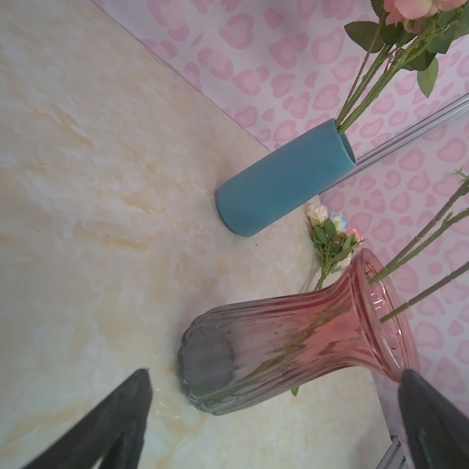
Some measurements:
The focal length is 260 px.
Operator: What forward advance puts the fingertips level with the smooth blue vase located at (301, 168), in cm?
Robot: 30.0 cm
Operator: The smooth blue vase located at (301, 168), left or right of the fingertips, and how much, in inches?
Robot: right by 1.8 in
